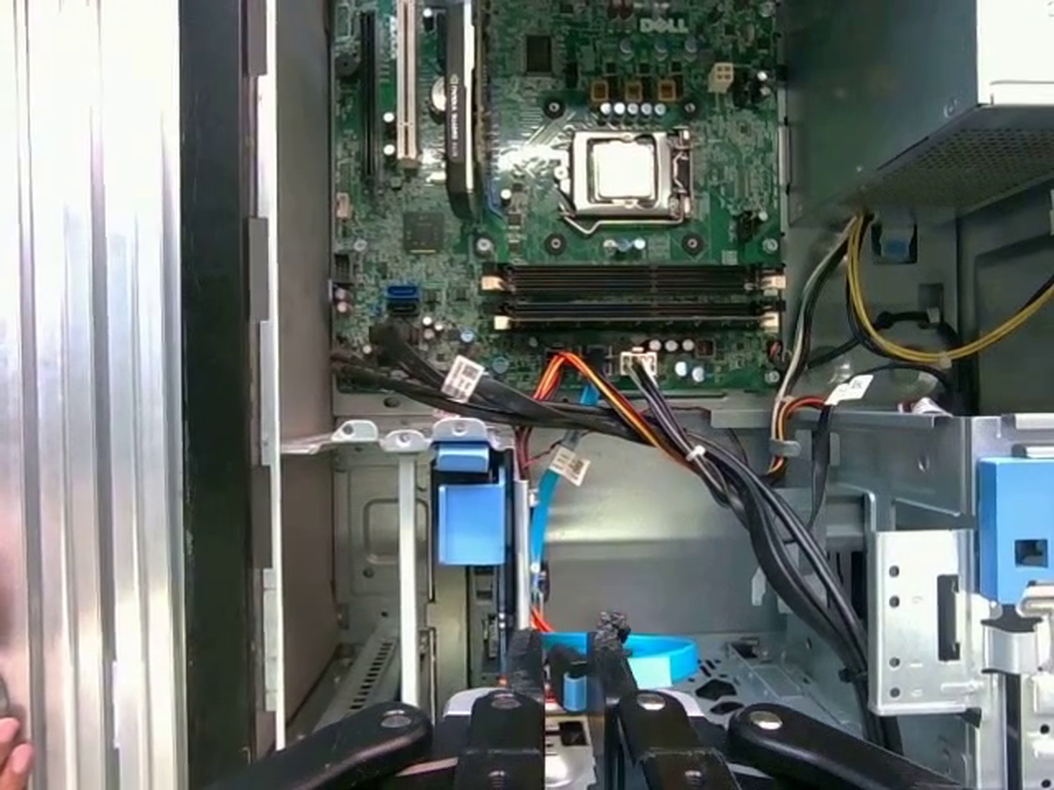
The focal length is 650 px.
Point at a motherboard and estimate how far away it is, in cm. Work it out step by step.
Position in the image: (557, 173)
Opposite edges: (335, 197), (779, 197)
Size in the image = 779 − 335 = 444 px
Real size ≈ 24.3 cm
Distance from the camera = focal length × real size / size in the image = 650 × 24.3 / 444 = 35.6 cm
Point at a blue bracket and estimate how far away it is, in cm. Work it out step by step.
Position in the image: (1015, 486)
Opposite edges: (1016, 458), (1016, 603)
Size in the image = 603 − 458 = 145 px
Real size ≈ 4.6 cm
Distance from the camera = focal length × real size / size in the image = 650 × 4.6 / 145 = 20.6 cm
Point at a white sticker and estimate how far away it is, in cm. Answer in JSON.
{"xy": [458, 385], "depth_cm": 28.4}
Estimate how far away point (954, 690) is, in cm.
21.4
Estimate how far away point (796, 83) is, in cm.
35.9
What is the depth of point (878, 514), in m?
0.268
